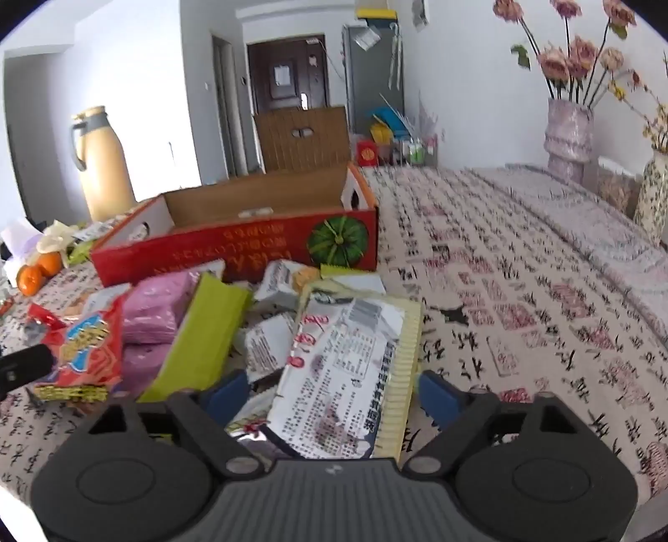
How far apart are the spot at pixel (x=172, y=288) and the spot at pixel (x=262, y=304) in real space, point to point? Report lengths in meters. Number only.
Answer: 0.081
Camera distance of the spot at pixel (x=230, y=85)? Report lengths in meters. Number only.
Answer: 3.140
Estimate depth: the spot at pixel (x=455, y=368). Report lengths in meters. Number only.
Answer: 0.206
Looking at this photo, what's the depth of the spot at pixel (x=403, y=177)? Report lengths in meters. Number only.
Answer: 0.644
